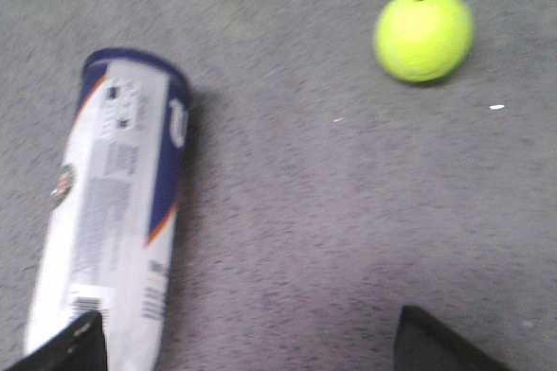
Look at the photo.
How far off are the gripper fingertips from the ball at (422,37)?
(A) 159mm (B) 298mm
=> B
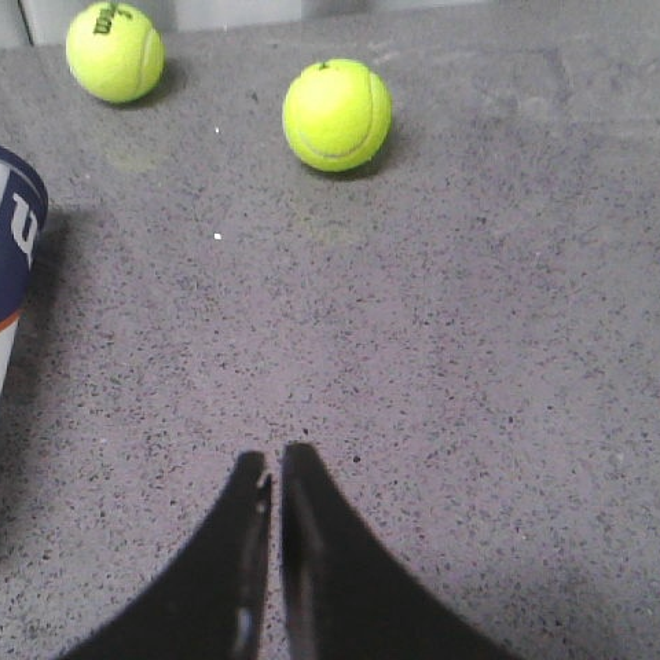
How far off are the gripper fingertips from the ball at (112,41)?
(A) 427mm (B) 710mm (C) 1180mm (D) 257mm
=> A
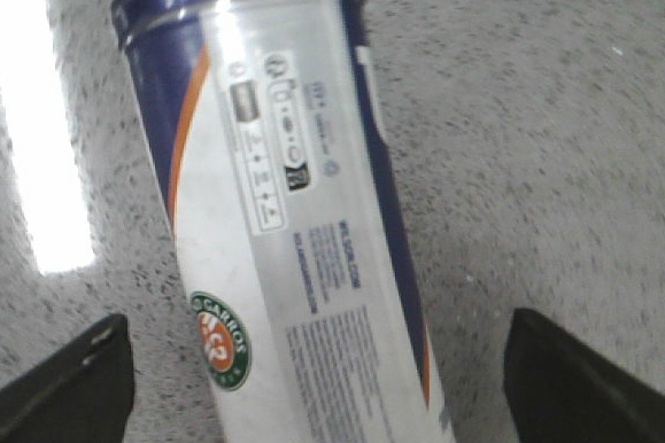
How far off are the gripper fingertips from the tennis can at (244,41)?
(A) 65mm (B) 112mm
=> A
